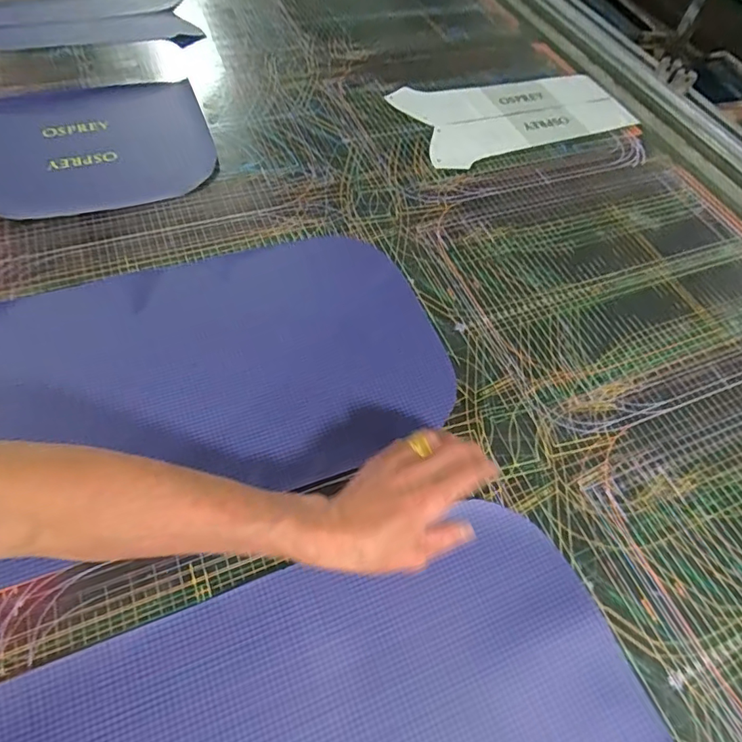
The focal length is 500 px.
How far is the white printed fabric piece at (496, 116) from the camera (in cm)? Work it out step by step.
Edge pixels: (386, 95), (638, 123)
True size ≈ 42.0 cm
Size in pixels = sqrt((638 - 386)^2 + (123 - 95)^2) = 254 px
Depth = focal length * true size / size in pixels = 500 * 42.0 / 254 = 82.7 cm
